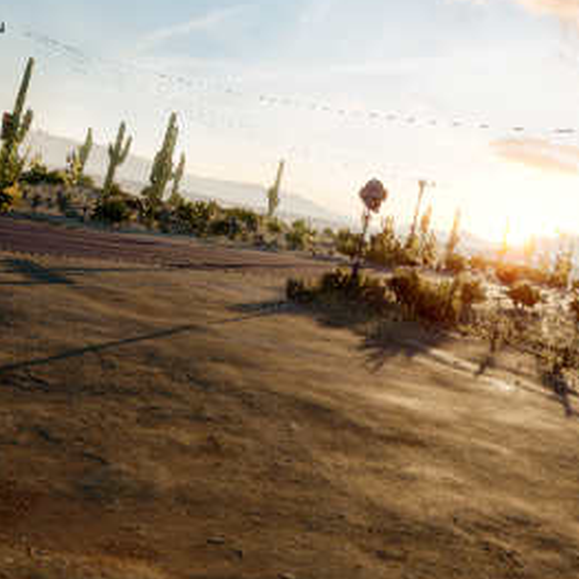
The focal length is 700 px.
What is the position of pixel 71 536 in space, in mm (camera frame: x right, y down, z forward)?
(-1839, 2140, 7080)

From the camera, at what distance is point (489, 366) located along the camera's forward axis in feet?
64.7

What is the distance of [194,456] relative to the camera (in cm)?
932

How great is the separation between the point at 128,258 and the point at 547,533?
1907 centimetres

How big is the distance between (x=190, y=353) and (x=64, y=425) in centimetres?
467

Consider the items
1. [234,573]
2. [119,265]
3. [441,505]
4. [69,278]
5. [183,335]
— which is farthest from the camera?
[119,265]

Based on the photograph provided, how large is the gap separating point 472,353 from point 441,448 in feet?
35.2

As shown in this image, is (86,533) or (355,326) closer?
(86,533)

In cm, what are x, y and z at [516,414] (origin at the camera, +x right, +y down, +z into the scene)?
(478, 261, 1452)

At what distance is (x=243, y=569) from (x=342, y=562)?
968 mm

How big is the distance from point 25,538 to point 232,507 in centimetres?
204

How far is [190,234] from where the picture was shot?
148 ft

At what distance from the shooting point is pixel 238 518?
7.89 metres

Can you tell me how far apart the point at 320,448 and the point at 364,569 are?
131 inches

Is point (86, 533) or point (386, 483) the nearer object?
point (86, 533)

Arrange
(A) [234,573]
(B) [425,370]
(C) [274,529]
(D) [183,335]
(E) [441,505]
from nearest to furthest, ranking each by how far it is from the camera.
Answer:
(A) [234,573] < (C) [274,529] < (E) [441,505] < (D) [183,335] < (B) [425,370]

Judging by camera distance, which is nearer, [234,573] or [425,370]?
[234,573]

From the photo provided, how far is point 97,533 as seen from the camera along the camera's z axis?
7.18 meters

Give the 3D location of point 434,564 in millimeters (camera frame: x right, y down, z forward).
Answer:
(1543, 2788, 7466)

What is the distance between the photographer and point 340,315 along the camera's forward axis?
23.3 meters

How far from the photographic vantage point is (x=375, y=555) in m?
7.48

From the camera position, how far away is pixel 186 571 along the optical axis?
6738mm

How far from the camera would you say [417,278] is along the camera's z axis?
31.0m
